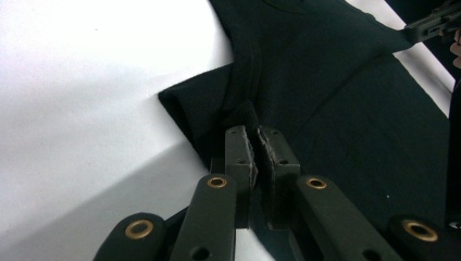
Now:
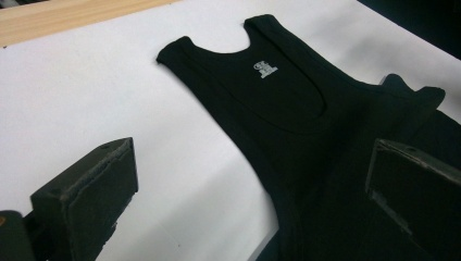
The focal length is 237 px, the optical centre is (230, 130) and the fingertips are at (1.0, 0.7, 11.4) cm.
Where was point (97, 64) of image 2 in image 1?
out of view
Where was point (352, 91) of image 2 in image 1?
[329, 0]
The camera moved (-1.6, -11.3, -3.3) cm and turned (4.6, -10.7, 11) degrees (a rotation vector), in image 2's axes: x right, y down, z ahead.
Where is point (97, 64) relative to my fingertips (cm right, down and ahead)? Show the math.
In image 1: out of view, so can't triangulate
Depth ≈ 24.2 cm
Right of the camera ≈ -13.8 cm
Down from the camera ≈ -6.8 cm
From the fingertips = (right, down, depth) - fingertips = (-13.8, -6.8, 24.2) - (1.0, 0.7, 11.4) = (-14.8, -7.5, 12.8) cm
Would closing now pinch that exact spot? no
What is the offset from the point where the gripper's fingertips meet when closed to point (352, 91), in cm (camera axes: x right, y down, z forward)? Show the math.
In image 1: (329, 0)
Lens distortion: small
Corrected for the turn = (329, 0) rotated by (-4.6, 10.7, -11) degrees = (352, -8)
Shift in y = -8 - 91 = -99 px
Pixels from centre = -8 - 130 = -138 px
Depth = (focal length * move down - pixels from centre * move ahead) / shift = (237 * (-11.3) - (-138) * (-3.3)) / (-99) = (-2678.1 - 455.4) / (-99) = -3133.5 / (-99) = 31.7 cm
Right of the camera ≈ 16.5 cm
Down from the camera ≈ -5.2 cm
From the fingertips = (right, down, depth) - fingertips = (16.5, -5.2, 31.7) - (1.0, 0.7, 11.4) = (15.5, -5.9, 20.3) cm
Would closing now pinch that exact spot? no
